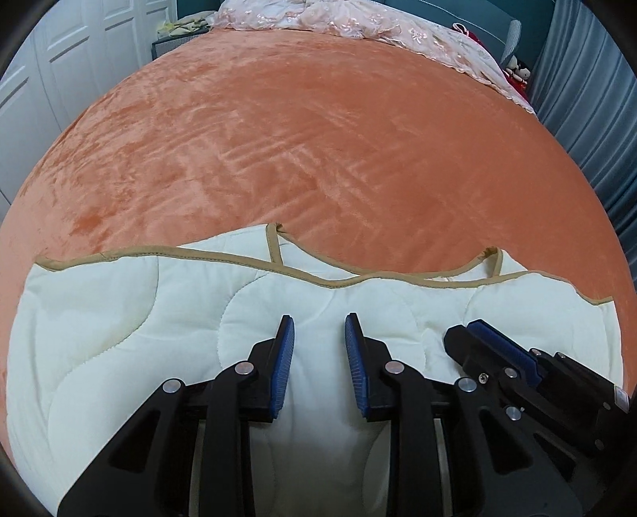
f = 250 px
In terms of distance to the camera, between point 200,428 and point 211,129 the larger belongs to point 211,129.
The distance between the camera and point 327,141 comes out to 23.6 centimetres.
Relative to the camera, the orange plush bed cover seen at 318,151 is deeper than point 297,276 by 9.3 centimetres.
From where the picture was taken, point 237,258 is about 13.1 centimetres away.
The camera is separated from point 172,314 by 11.0 centimetres.
Looking through the camera, point 175,282 is about 11.9 centimetres away.
